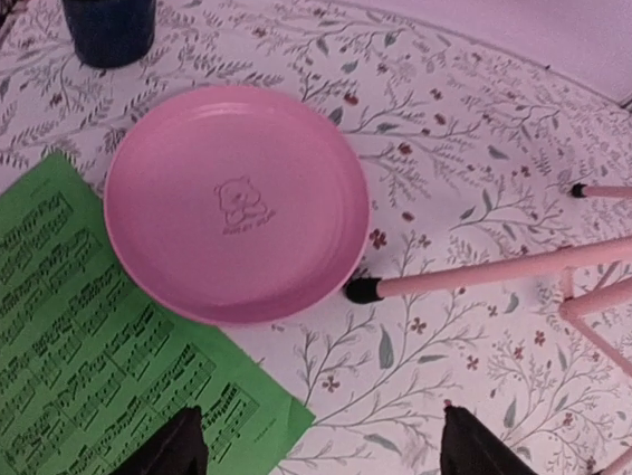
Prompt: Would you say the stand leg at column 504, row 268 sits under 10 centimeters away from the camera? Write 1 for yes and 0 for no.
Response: 0

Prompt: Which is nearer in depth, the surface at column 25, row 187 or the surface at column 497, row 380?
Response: the surface at column 25, row 187

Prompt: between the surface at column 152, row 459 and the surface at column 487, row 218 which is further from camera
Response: the surface at column 487, row 218

